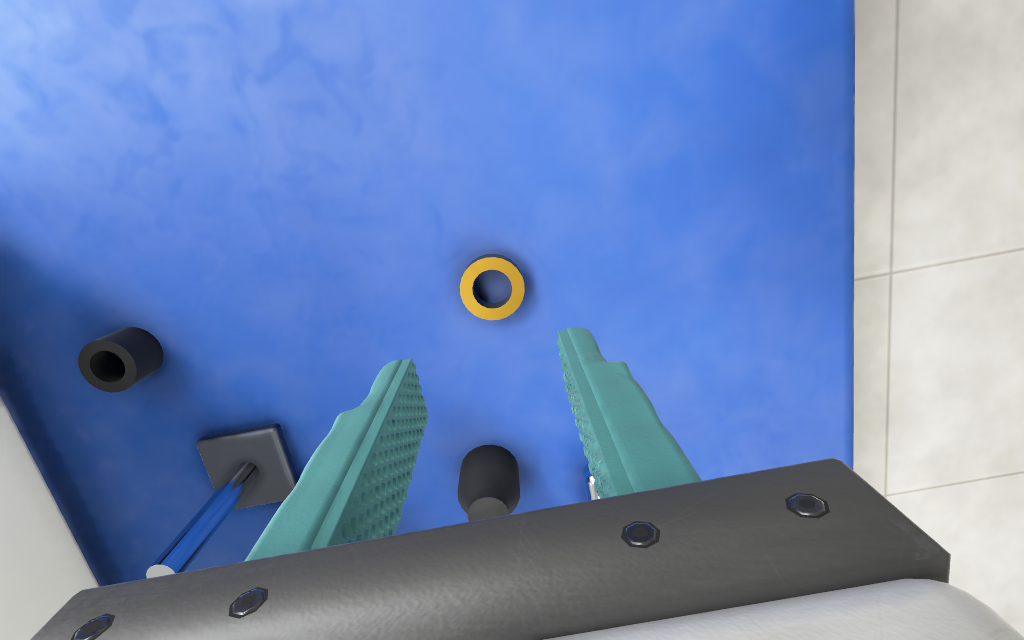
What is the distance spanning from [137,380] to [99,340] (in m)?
0.033

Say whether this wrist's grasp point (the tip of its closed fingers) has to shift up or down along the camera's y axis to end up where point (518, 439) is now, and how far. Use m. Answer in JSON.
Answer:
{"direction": "down", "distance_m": 0.069}

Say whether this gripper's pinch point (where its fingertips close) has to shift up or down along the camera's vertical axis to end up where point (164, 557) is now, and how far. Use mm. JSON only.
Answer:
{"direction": "down", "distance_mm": 110}

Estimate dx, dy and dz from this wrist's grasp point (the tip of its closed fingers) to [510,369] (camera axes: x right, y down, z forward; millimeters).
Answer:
(6, 15, 183)

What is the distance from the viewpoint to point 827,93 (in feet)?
1.050

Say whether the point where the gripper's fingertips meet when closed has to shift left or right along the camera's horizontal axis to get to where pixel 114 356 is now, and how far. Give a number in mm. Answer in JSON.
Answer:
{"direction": "left", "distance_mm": 262}

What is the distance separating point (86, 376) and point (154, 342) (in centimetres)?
4.2

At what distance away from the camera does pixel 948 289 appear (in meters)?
1.195

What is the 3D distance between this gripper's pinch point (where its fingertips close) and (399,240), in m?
0.184

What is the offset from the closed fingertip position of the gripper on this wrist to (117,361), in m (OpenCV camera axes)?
(-0.261, 0.009, 0.169)

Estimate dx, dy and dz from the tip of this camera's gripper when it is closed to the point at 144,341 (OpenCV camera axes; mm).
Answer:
(-237, -5, 161)

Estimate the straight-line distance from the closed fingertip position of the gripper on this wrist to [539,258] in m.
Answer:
0.174

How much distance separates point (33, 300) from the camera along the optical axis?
34.6cm

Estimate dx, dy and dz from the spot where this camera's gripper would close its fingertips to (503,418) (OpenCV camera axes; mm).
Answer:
(1, 52, 194)

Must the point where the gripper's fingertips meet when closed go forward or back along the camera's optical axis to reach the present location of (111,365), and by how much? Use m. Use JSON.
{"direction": "forward", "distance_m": 0.163}

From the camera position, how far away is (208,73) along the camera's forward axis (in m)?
0.309

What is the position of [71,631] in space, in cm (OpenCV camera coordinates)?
(-5.7, 4.0, 6.7)

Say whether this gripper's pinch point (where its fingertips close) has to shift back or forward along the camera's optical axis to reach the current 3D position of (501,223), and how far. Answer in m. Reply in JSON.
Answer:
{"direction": "forward", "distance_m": 0.154}

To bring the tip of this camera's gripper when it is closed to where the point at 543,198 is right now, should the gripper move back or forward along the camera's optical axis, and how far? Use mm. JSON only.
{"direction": "forward", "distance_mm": 150}

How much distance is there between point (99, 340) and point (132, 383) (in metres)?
0.033
